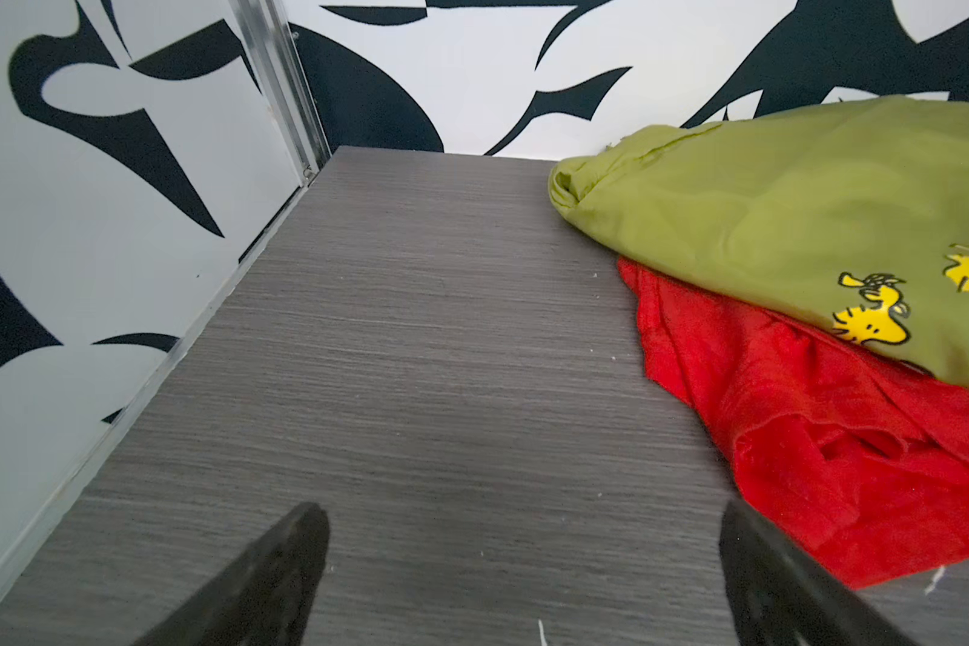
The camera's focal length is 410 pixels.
1. With 12 o'clock as straight ahead, which is closer to the direction of the olive-green shirt at (803, 213) for a viewer in front of the camera looking back at it: 9 o'clock or 3 o'clock?
9 o'clock
2. Pushing it away from the image centre, which direction does the red cloth at (796, 472) go: left or right?
right
3. Of two statements, 'the olive-green shirt at (803, 213) is left of the centre' and 'the olive-green shirt at (803, 213) is right of the centre', which is false, the first or the second?
the first
4. The red cloth at (796, 472) would linger in the frame longest under a pan in which direction, left or right?
right
